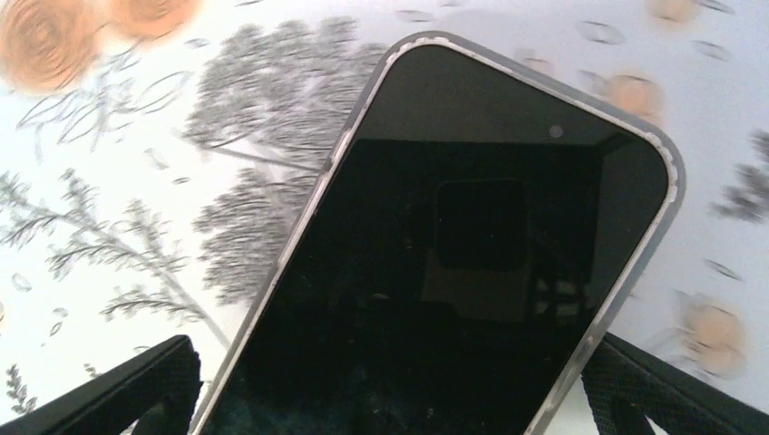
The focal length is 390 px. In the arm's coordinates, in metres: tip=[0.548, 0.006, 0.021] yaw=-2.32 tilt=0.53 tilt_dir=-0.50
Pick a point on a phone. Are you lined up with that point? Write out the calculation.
Phone: pixel (484, 221)
Where the gripper would land: (394, 358)
Gap right in the picture ≈ 0.022 m
Gap up in the picture ≈ 0.035 m
Picture right, in the arm's axes = (cos(yaw), sin(yaw)) = (cos(-2.32), sin(-2.32)) = (-0.681, -0.732)
Picture up, in the arm's axes = (-sin(yaw), cos(yaw)) = (0.732, -0.681)
Move = gap right · picture right + gap up · picture up = 0.022 · (-0.681, -0.732) + 0.035 · (0.732, -0.681) = (0.011, -0.040) m
New position = tip + move = (0.548, 0.006) + (0.011, -0.040) = (0.559, -0.034) m
Length of the move = √(0.011² + (-0.040)²) = 0.041 m
Lined up (within 0.02 m)? 0.041 ≥ 0.02, so no
